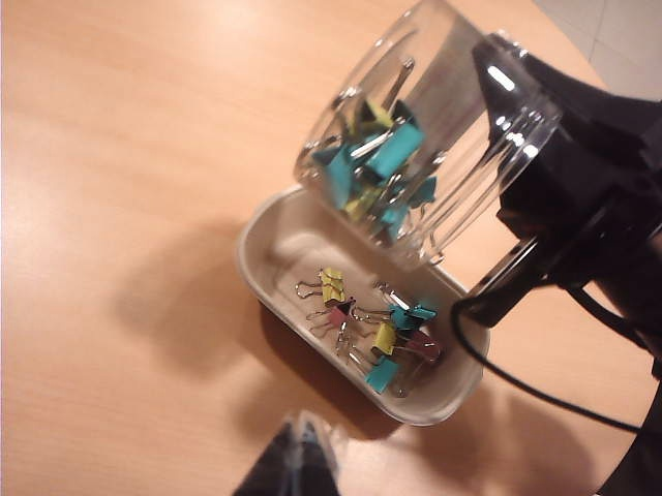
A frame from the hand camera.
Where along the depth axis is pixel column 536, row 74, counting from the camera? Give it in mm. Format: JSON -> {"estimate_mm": 199}
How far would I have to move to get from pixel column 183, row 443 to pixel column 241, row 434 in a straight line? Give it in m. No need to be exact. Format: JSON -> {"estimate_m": 0.04}
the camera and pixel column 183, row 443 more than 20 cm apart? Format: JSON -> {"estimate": true}
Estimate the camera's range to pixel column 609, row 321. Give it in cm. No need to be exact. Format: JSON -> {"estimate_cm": 25}
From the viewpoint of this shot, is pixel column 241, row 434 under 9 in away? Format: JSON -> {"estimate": false}
